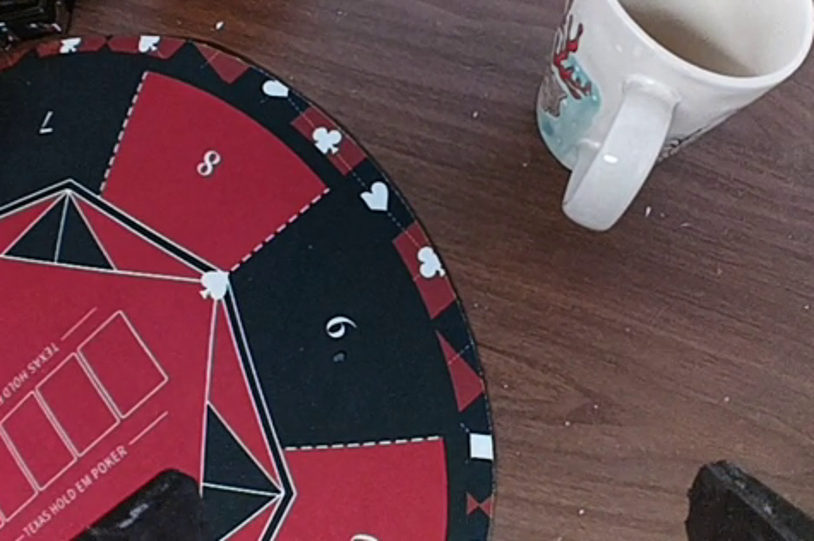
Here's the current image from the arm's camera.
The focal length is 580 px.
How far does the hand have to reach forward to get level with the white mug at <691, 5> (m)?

0.198 meters

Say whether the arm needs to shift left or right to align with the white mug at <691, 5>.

right

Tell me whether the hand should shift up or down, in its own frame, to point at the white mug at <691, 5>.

up

